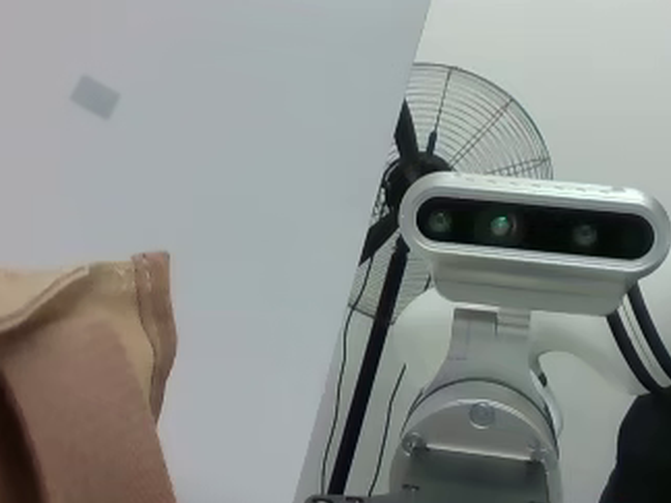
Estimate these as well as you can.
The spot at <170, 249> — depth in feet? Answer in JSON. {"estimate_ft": 2.7}
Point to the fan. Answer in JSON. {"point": [462, 145]}
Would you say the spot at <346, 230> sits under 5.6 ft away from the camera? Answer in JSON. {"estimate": true}
